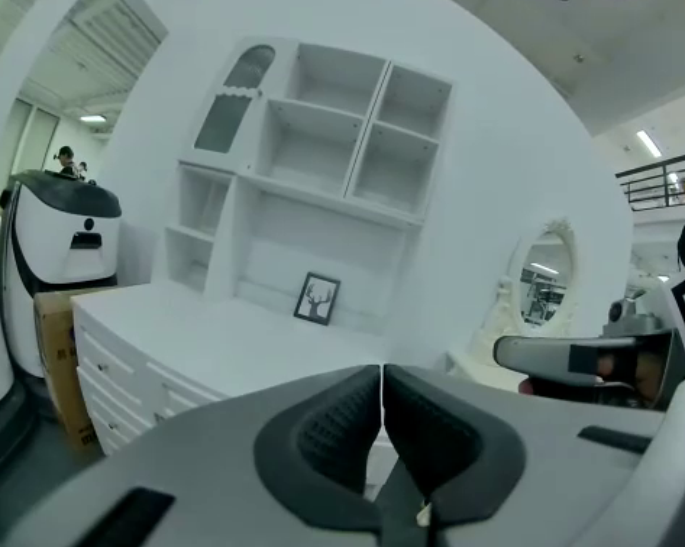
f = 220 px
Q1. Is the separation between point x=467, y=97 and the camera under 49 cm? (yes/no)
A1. No.

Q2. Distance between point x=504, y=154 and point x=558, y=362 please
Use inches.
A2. Estimated: 51 in.

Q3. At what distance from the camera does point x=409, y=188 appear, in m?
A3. Somewhere near 0.95 m.

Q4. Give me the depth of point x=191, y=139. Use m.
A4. The camera is 0.75 m from point x=191, y=139.

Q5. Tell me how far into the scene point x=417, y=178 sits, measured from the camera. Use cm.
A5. 94 cm, roughly.

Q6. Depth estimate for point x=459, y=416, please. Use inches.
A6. Roughly 2 in from the viewpoint.

